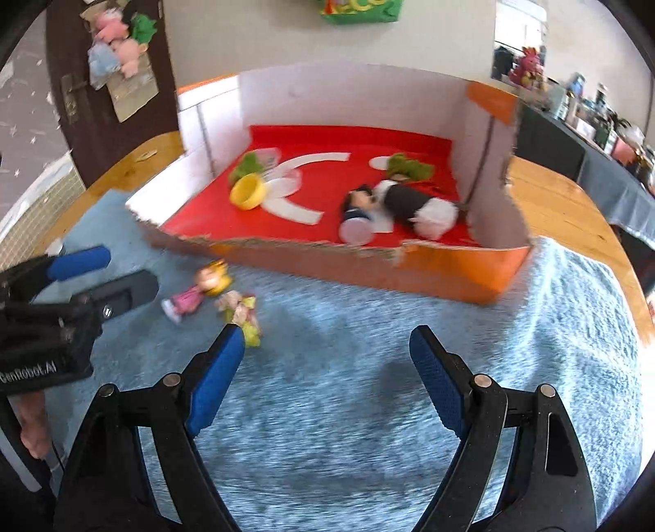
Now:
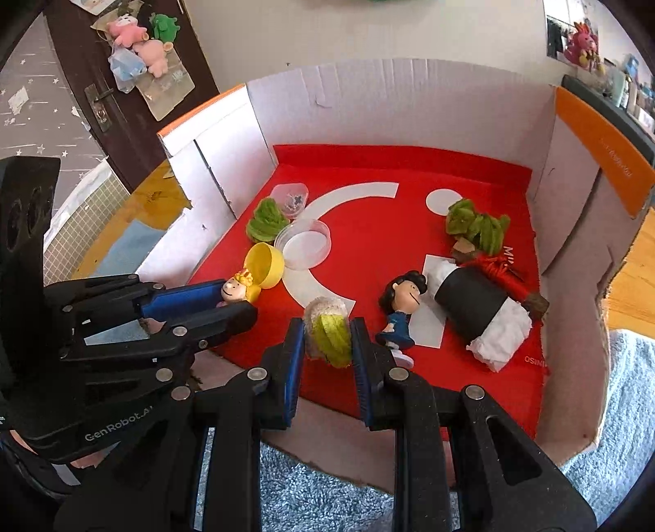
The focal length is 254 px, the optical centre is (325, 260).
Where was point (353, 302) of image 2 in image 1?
[322, 212]
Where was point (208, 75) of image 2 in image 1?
[172, 83]
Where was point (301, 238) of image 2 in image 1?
[276, 181]
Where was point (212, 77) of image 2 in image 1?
[174, 85]
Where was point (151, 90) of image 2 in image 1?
[119, 90]
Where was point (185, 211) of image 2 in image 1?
[181, 157]
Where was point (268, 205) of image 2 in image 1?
[252, 155]
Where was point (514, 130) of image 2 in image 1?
[438, 112]
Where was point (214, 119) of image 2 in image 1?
[214, 93]
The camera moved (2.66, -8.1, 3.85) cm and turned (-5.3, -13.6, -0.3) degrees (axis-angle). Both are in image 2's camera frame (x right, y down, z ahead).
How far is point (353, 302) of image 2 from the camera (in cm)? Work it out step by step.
Same point in image 1: (322, 212)
Lens distortion: small
Corrected for the turn = (322, 212) rotated by (5.3, 13.6, 0.3) degrees = (384, 186)
Parallax in y = 186 - 302 = -116 px
Pixels from centre = 186 - 260 = -74 px
Depth = (focal length × move down - pixels from centre × move ahead) / parallax = (254 × (-8.1) - (-74) × 3.85) / (-116) = (-2057.4 - (-284.9)) / (-116) = -1772.5 / (-116) = 15.3 cm
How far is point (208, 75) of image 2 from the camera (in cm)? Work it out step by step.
Same point in image 1: (172, 83)
Lens distortion: too large to triangulate
Depth ≈ 110.7 cm
